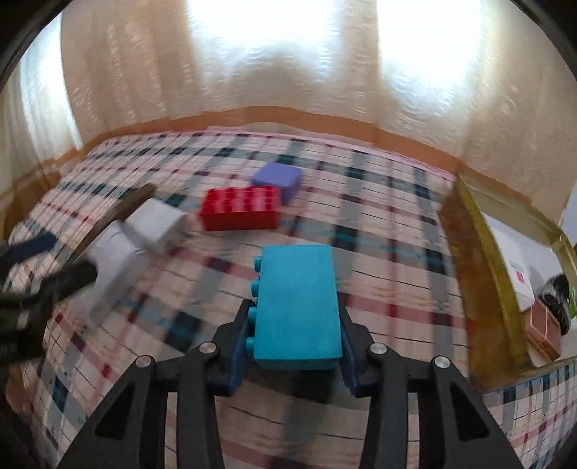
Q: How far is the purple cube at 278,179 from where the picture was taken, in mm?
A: approximately 189 mm
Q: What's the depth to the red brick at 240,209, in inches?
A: approximately 6.5 in
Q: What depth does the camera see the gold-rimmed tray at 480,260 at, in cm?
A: approximately 11.7 cm
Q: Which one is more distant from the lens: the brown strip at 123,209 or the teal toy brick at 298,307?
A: the brown strip
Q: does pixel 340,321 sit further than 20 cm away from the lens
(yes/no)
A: no
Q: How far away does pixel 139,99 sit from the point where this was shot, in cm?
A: approximately 28.6 cm
